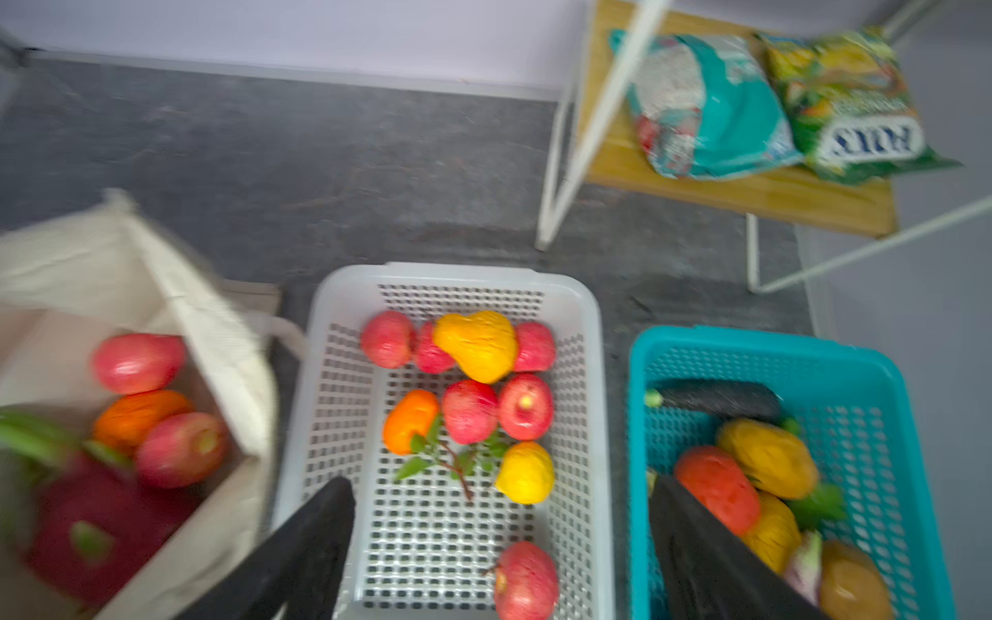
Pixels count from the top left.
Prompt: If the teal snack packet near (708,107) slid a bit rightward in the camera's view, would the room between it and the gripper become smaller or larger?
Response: larger

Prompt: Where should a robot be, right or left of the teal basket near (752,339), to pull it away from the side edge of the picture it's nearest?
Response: left

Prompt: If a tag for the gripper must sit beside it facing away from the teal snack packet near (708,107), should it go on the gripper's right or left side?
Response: left

